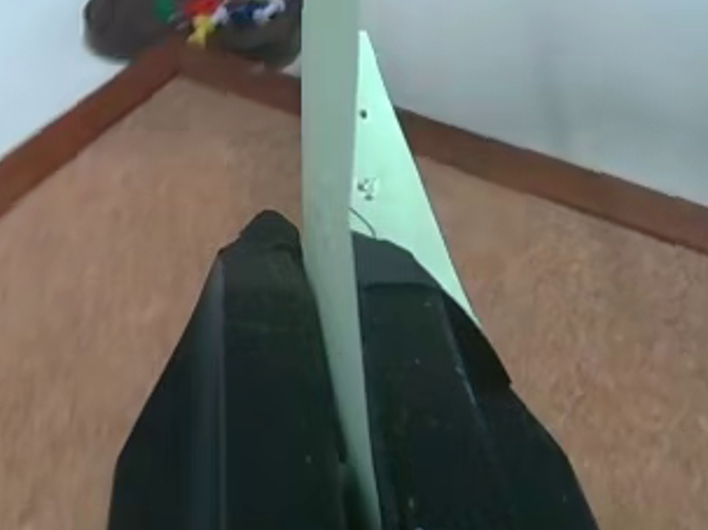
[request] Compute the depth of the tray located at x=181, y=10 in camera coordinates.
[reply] 36.0 centimetres
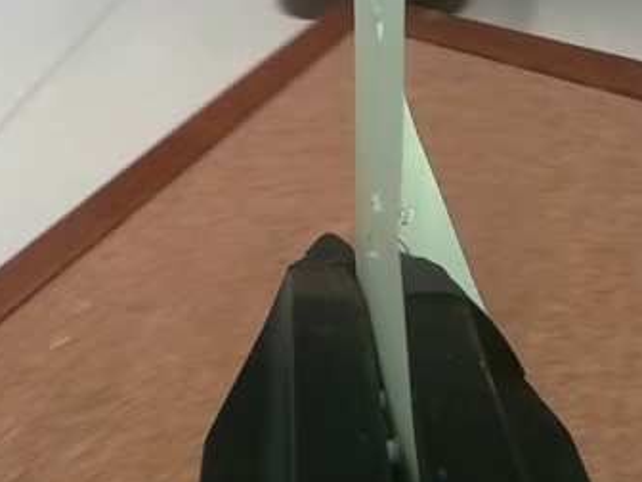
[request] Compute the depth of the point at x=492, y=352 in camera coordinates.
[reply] 7.2 centimetres
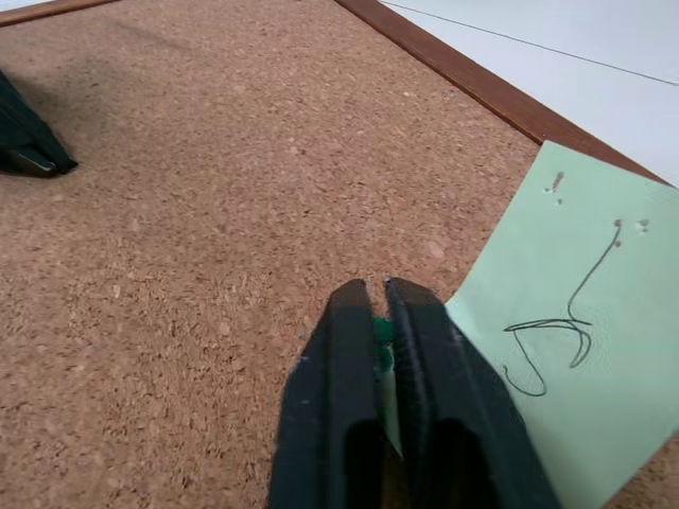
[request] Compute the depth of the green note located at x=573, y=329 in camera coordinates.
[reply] 8.1 centimetres
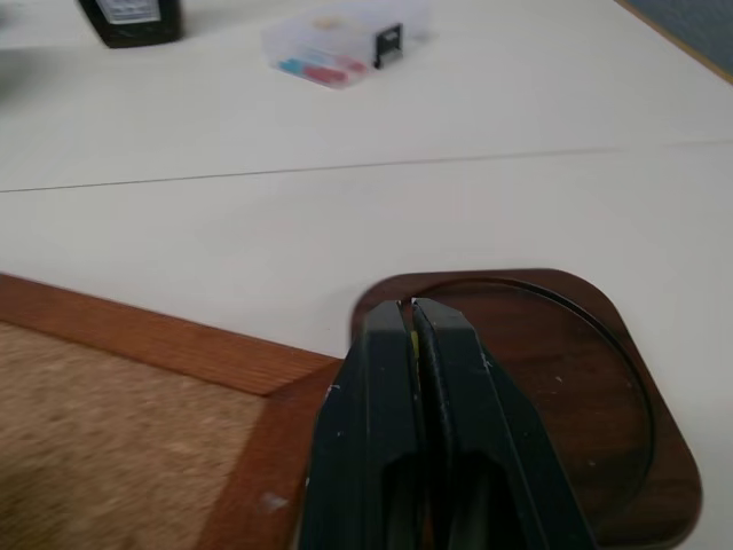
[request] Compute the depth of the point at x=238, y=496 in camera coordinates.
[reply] 11.5 centimetres
